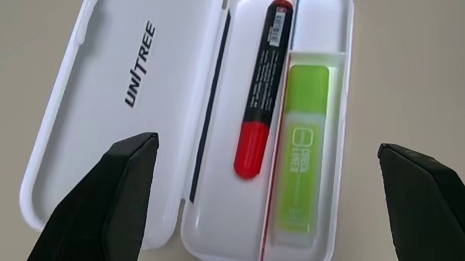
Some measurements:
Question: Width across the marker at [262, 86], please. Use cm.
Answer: It's about 2 centimetres across.

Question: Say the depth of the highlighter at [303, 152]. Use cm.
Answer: Roughly 23 centimetres from the viewpoint.

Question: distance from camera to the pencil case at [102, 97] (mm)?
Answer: 205 millimetres or so.

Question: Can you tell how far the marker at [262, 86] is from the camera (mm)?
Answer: Close to 249 millimetres.

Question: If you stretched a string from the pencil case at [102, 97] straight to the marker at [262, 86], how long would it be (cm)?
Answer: Roughly 10 centimetres.

